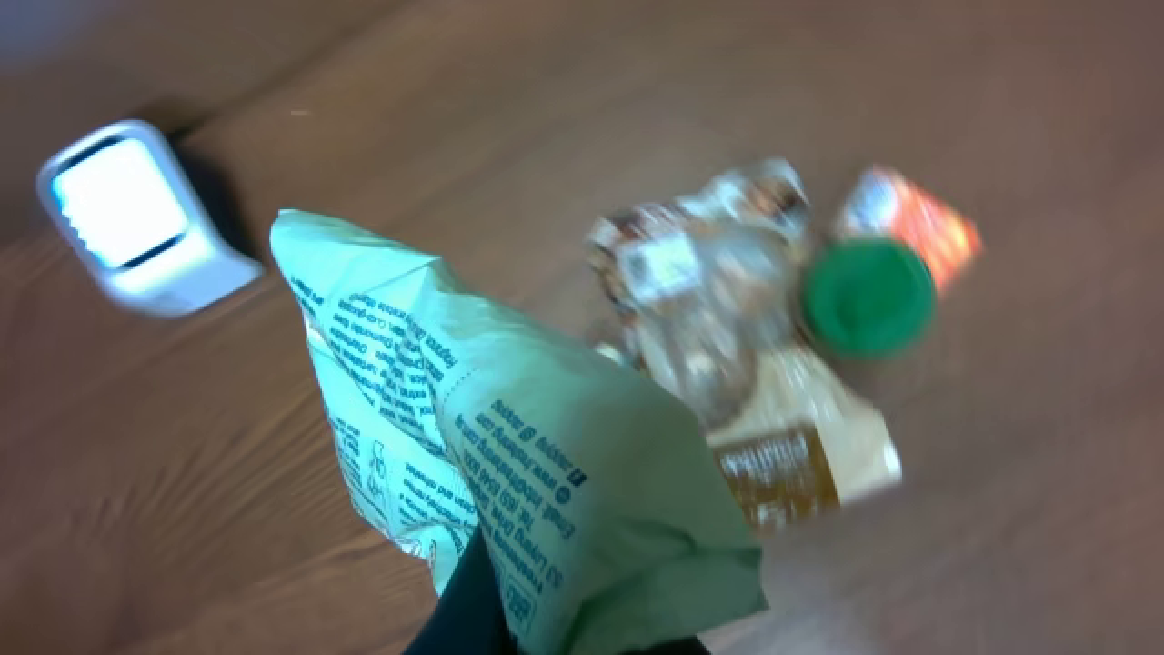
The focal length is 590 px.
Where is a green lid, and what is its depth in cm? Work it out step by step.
Location: (866, 301)
Edge pixels: (802, 296), (933, 296)
Size in pixels = 933 - 802 = 131 px
True size ≈ 6.7 cm
Depth = focal length * true size / size in pixels = 590 * 6.7 / 131 = 30.2 cm
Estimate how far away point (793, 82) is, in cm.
41.6
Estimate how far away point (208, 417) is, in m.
0.479
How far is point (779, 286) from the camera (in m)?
0.367
